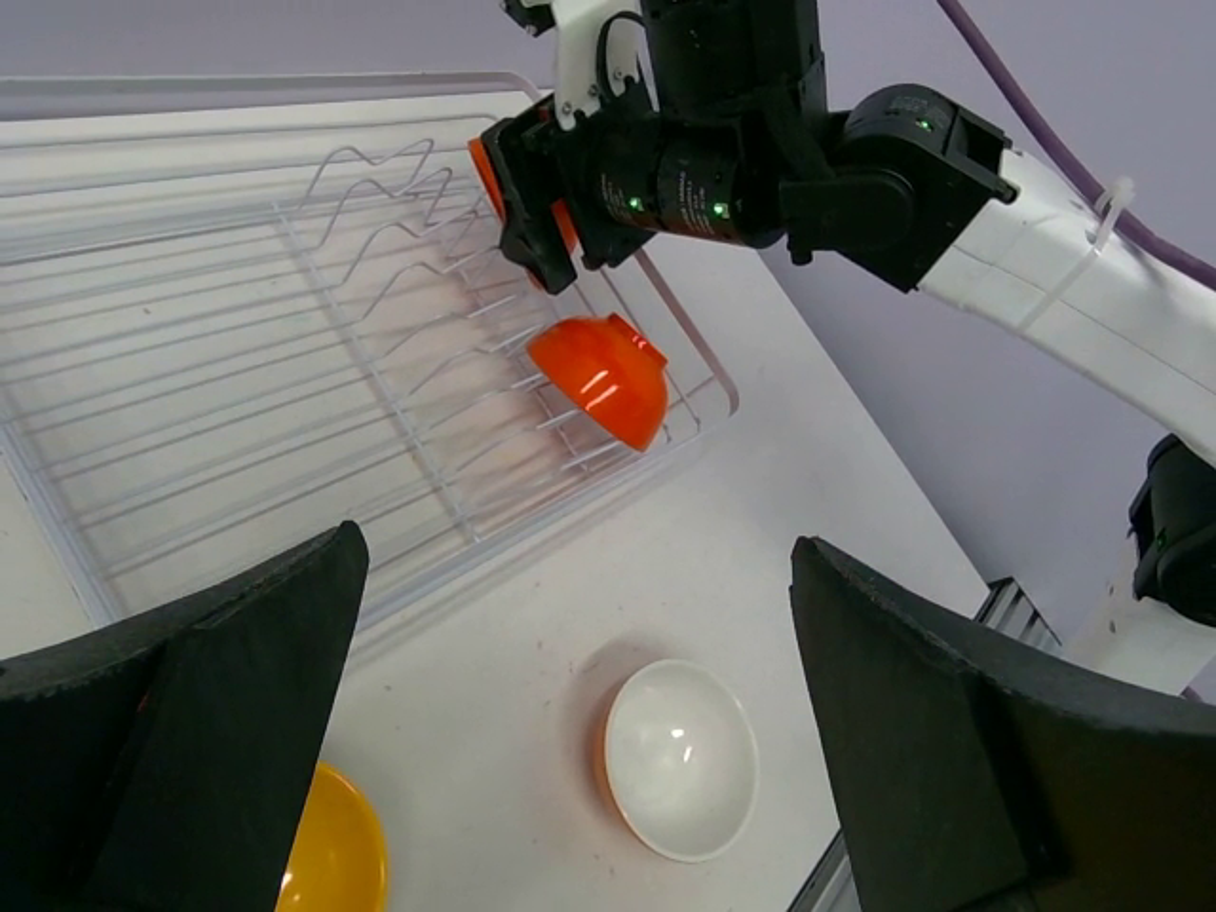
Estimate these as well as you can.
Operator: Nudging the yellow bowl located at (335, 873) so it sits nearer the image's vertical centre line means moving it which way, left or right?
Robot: right
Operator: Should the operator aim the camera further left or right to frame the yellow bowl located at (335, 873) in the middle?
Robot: left
